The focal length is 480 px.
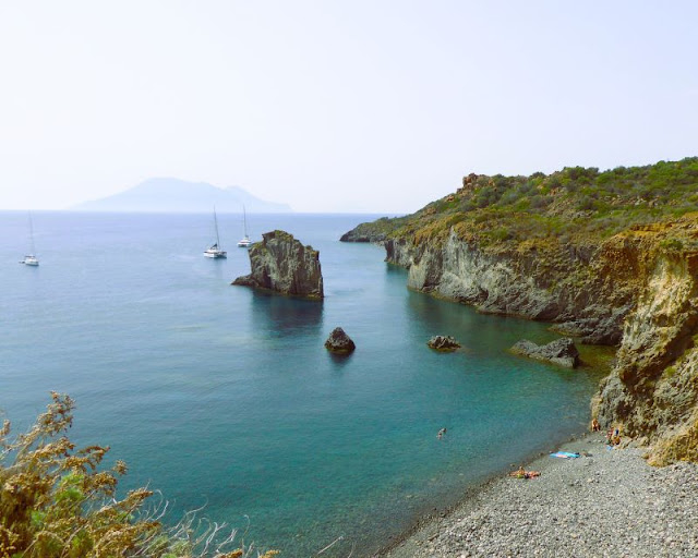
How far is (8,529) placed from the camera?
10.4m

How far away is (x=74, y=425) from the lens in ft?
124

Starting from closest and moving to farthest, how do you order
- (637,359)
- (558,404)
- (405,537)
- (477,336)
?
(405,537) → (637,359) → (558,404) → (477,336)

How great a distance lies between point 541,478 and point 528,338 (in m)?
33.8

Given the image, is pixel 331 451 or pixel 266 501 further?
pixel 331 451

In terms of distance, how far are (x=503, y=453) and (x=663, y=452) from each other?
31.4 ft

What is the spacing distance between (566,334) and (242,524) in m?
49.6

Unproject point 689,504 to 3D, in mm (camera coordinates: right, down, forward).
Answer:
(16142, 10667, 22672)

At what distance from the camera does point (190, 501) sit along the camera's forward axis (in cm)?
2812

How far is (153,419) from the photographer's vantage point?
38.7 metres

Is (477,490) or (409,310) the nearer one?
(477,490)

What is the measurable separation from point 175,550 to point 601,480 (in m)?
23.8

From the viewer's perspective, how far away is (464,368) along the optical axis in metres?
50.9

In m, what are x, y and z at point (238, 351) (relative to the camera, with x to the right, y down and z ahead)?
(-13.36, 8.75, 57.78)

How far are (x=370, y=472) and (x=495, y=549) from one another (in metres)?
10.4

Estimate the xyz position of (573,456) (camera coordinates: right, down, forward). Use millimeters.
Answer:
(14785, 11691, 31578)

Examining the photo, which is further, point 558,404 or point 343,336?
point 343,336

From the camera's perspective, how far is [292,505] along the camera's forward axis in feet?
90.9

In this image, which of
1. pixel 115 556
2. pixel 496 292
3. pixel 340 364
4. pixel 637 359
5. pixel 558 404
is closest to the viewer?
pixel 115 556

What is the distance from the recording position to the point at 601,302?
62.3m

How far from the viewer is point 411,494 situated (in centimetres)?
2856

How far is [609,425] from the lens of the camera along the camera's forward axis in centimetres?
3409

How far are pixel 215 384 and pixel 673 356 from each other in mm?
37759
